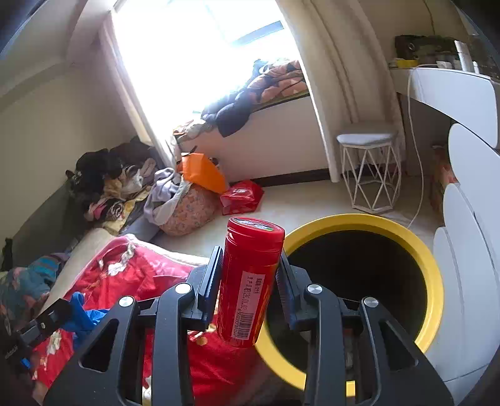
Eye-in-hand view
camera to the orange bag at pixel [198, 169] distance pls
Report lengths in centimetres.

146.8 cm

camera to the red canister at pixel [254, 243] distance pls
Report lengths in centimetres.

9.3 cm

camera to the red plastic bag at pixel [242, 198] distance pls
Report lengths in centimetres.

148.2 cm

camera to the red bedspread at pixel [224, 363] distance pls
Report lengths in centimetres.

20.2 cm

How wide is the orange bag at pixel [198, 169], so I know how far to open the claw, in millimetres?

225 mm

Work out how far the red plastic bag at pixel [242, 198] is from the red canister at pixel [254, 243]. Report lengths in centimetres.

139.2 cm

